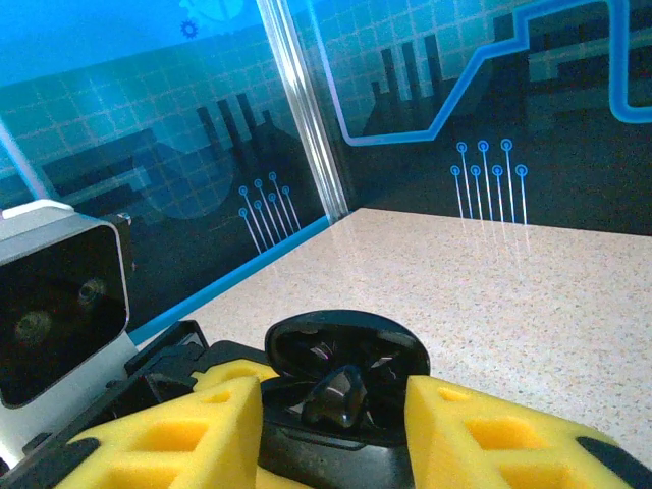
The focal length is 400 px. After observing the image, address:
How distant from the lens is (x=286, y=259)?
0.760 m

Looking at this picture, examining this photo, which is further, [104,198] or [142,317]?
[142,317]

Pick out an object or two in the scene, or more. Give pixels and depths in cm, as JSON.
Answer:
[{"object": "earbud", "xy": [341, 398], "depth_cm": 9.4}]

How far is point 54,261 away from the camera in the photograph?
10.3cm

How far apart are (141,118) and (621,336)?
72.3 cm

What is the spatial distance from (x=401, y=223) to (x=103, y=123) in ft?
1.751

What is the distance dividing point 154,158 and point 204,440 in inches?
27.85

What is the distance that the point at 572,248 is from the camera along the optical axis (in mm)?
518

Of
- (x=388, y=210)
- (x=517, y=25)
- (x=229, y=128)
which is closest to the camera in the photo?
(x=517, y=25)

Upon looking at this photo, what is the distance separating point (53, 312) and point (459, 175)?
0.645 metres

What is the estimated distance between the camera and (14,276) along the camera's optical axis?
0.309 ft

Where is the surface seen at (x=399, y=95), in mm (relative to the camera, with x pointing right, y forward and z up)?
(123, 677, 261)

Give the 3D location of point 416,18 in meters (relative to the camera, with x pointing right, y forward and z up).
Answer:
(0.132, 0.589, 0.342)

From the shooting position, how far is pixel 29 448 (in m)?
0.120

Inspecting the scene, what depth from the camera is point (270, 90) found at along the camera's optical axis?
0.805 meters

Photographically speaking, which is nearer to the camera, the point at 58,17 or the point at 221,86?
the point at 58,17

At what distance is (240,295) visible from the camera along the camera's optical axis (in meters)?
0.675

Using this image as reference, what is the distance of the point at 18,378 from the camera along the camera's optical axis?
10.1 centimetres
